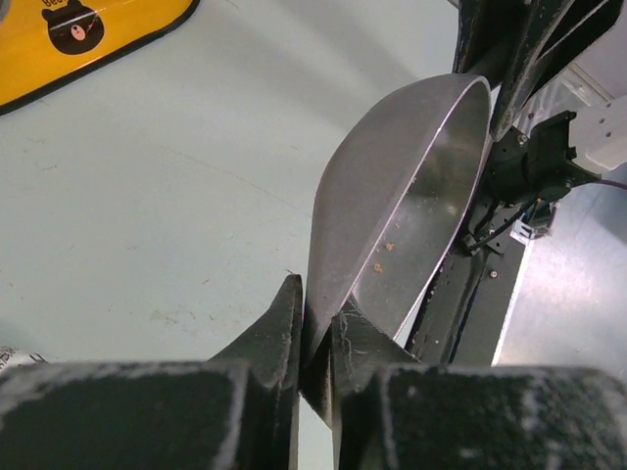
Prompt: Distance, the surface at (408, 249) to the surface at (586, 63)?
Response: 29 inches

Prompt: Distance, the surface at (403, 26) to the surface at (191, 324)?
Response: 20 inches

Prompt: Distance, the surface at (296, 278) to the surface at (9, 249)?
Response: 14 inches

Prompt: Tell me which of the surface at (408, 249) and the surface at (58, 152) is more distant from the lens.
Response: the surface at (58, 152)

Prompt: What depth does the camera see the surface at (586, 63) at?
Response: 28 inches

